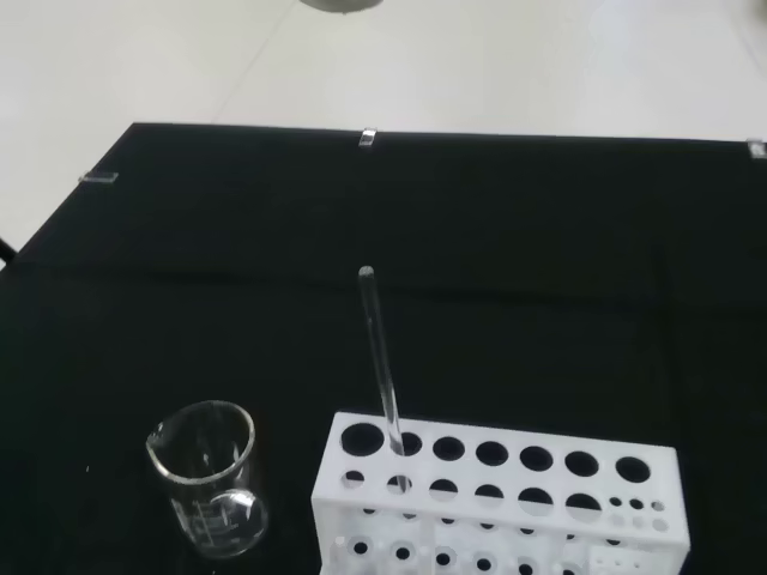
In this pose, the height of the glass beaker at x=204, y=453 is 0.095 metres.
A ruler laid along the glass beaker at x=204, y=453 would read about 0.109 metres.
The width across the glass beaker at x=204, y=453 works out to 0.058 metres.
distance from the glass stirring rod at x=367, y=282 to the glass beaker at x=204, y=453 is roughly 0.224 metres
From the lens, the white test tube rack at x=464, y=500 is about 0.454 metres away.
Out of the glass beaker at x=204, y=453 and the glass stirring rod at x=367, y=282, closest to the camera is the glass stirring rod.
